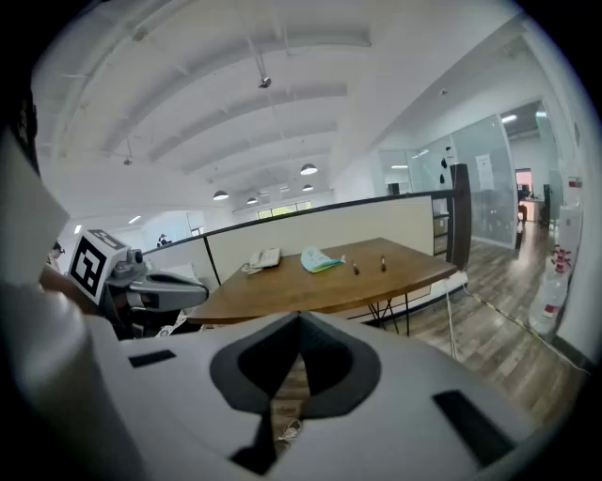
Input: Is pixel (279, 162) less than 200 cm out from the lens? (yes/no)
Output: no
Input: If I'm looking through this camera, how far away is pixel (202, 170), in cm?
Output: 392.5 cm.
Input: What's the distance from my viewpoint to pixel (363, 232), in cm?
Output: About 93.4 cm.
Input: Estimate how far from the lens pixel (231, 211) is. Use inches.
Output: It's 200.2 in away.
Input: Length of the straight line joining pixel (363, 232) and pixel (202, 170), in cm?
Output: About 536.4 cm apart.
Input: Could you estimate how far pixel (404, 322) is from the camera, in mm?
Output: Maybe 1057 mm.
